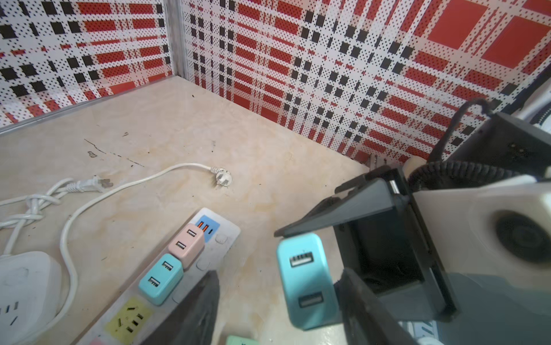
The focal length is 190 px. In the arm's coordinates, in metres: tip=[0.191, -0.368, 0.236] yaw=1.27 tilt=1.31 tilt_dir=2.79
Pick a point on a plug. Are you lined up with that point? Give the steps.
Plug: pixel (307, 281)
Going straight down, the gripper lands at: (276, 286)
Offset right in the picture ≈ 0.015 m
Offset up in the picture ≈ 0.002 m
Picture right, in the arm's axes = (cos(yaw), sin(yaw)) = (cos(1.27), sin(1.27)) = (0.296, 0.955)
Picture up, in the arm's axes = (-sin(yaw), cos(yaw)) = (-0.955, 0.296)
Move = offset right × picture right + offset up × picture up = 0.015 × (0.296, 0.955) + 0.002 × (-0.955, 0.296) = (0.003, 0.015) m
New position = tip + move = (0.191, -0.368) + (0.003, 0.015) = (0.194, -0.353) m
Distance to move = √(0.003² + 0.015²) = 0.015 m
Lined up (within 0.02 m)? 0.015 < 0.02, so yes
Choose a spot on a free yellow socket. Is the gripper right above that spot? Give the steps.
Free yellow socket: pixel (129, 319)
Going straight down, the gripper lands at: (276, 286)
Offset right in the picture ≈ -0.133 m
Offset up in the picture ≈ 0.023 m (as if seen from straight overhead; perspective puts the point's pixel below the landing spot)
Picture right, in the arm's axes = (cos(yaw), sin(yaw)) = (cos(1.27), sin(1.27)) = (0.296, 0.955)
Picture up, in the arm's axes = (-sin(yaw), cos(yaw)) = (-0.955, 0.296)
Move = offset right × picture right + offset up × picture up = -0.133 × (0.296, 0.955) + 0.023 × (-0.955, 0.296) = (-0.061, -0.120) m
New position = tip + move = (0.191, -0.368) + (-0.061, -0.120) = (0.130, -0.488) m
Distance to move = √((-0.061)² + (-0.120)²) = 0.135 m
Lined up (within 0.02 m)? 0.135 ≥ 0.02, so no
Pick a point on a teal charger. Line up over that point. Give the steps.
Teal charger: pixel (161, 278)
Going straight down, the gripper lands at: (276, 286)
Offset right in the picture ≈ -0.102 m
Offset up in the picture ≈ 0.050 m
Picture right, in the arm's axes = (cos(yaw), sin(yaw)) = (cos(1.27), sin(1.27)) = (0.296, 0.955)
Picture up, in the arm's axes = (-sin(yaw), cos(yaw)) = (-0.955, 0.296)
Move = offset right × picture right + offset up × picture up = -0.102 × (0.296, 0.955) + 0.050 × (-0.955, 0.296) = (-0.078, -0.083) m
New position = tip + move = (0.191, -0.368) + (-0.078, -0.083) = (0.113, -0.451) m
Distance to move = √((-0.078)² + (-0.083)²) = 0.114 m
Lined up before the move (within 0.02 m)? 0.114 ≥ 0.02, so no
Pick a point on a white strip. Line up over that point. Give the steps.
White strip: pixel (221, 239)
Going straight down, the gripper lands at: (276, 286)
Offset right in the picture ≈ -0.051 m
Offset up in the picture ≈ 0.123 m
Picture right, in the arm's axes = (cos(yaw), sin(yaw)) = (cos(1.27), sin(1.27)) = (0.296, 0.955)
Picture up, in the arm's axes = (-sin(yaw), cos(yaw)) = (-0.955, 0.296)
Move = offset right × picture right + offset up × picture up = -0.051 × (0.296, 0.955) + 0.123 × (-0.955, 0.296) = (-0.133, -0.012) m
New position = tip + move = (0.191, -0.368) + (-0.133, -0.012) = (0.058, -0.380) m
Distance to move = √((-0.133)² + (-0.012)²) = 0.134 m
Lined up before the move (within 0.02 m)? 0.134 ≥ 0.02, so no
